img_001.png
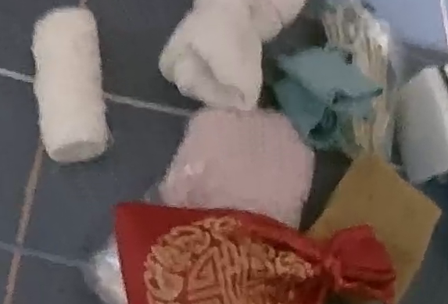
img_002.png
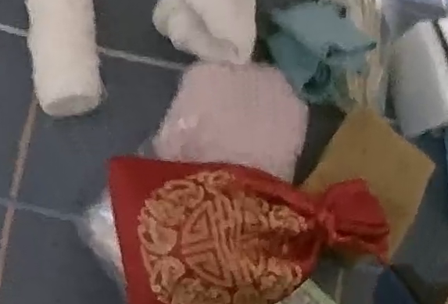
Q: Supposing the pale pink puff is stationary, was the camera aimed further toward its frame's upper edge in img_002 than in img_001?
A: no
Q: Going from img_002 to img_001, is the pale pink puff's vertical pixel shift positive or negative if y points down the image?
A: positive
